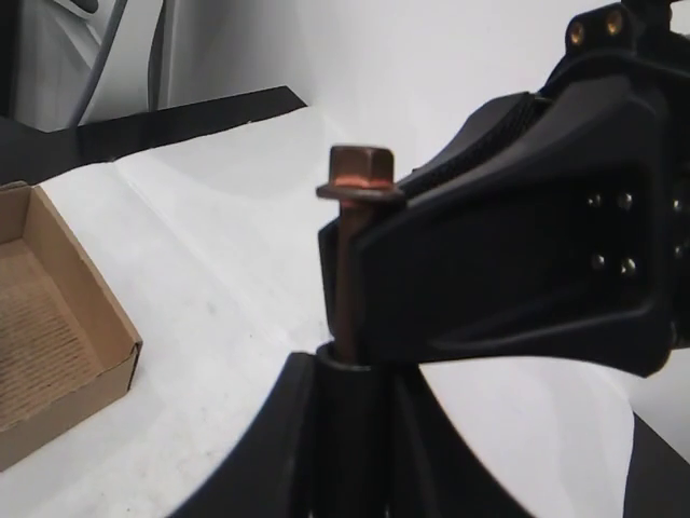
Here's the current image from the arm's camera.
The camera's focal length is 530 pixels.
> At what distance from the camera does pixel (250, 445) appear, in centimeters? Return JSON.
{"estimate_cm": 8.4}
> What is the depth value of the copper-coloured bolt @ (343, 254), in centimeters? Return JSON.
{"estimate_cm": 10.3}
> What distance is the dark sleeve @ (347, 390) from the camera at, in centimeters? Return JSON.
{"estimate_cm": 10.0}
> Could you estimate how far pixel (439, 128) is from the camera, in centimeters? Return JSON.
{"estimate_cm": 59.3}
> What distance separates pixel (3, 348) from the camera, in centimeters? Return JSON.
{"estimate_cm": 32.9}
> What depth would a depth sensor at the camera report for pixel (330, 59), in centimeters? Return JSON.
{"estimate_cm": 64.8}
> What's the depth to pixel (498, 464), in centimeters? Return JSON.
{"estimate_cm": 41.2}
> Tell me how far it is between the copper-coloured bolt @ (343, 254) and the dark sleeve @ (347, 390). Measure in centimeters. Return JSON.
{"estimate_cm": 2.5}
